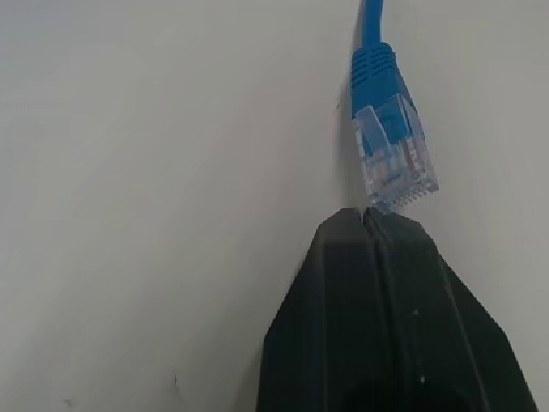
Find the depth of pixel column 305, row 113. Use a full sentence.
The camera sees pixel column 305, row 113 at a depth of 12.2 centimetres.
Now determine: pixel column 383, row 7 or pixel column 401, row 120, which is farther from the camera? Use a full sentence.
In terms of distance to the camera, between pixel column 383, row 7 and pixel column 401, row 120 the larger belongs to pixel column 383, row 7.
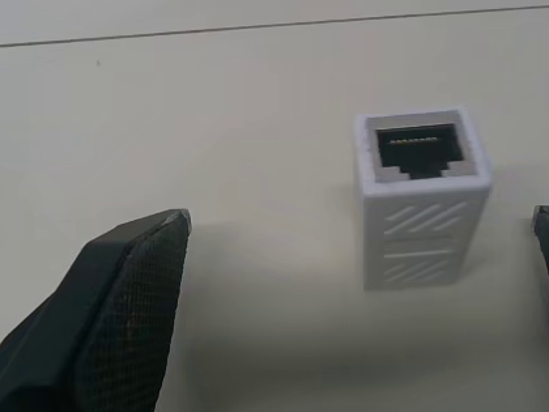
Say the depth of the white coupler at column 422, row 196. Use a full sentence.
From the look of it, the white coupler at column 422, row 196 is 8.4 centimetres from the camera.
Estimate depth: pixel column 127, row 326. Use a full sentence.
Relative to the camera, pixel column 127, row 326 sits at a depth of 7.2 centimetres.
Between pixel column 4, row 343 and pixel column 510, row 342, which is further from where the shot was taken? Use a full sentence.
Looking at pixel column 510, row 342 and pixel column 4, row 343, the one further back is pixel column 510, row 342.
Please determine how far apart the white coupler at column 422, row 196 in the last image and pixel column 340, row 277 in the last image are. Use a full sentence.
Between the white coupler at column 422, row 196 in the last image and pixel column 340, row 277 in the last image, the distance is 3.2 centimetres.
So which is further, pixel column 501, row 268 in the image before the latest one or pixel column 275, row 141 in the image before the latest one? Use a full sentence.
Given pixel column 501, row 268 in the image before the latest one and pixel column 275, row 141 in the image before the latest one, the farther one from the lens is pixel column 275, row 141 in the image before the latest one.
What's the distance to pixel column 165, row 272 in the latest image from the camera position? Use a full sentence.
The depth of pixel column 165, row 272 in the latest image is 8.9 centimetres.
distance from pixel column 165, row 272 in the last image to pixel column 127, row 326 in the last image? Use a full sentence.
Going straight from pixel column 165, row 272 in the last image to pixel column 127, row 326 in the last image covers 1.7 centimetres.
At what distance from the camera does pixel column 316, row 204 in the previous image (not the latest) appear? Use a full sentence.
Relative to the camera, pixel column 316, row 204 in the previous image (not the latest) sits at a depth of 11.0 centimetres.
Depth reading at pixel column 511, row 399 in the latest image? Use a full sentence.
The depth at pixel column 511, row 399 in the latest image is 9.2 centimetres.
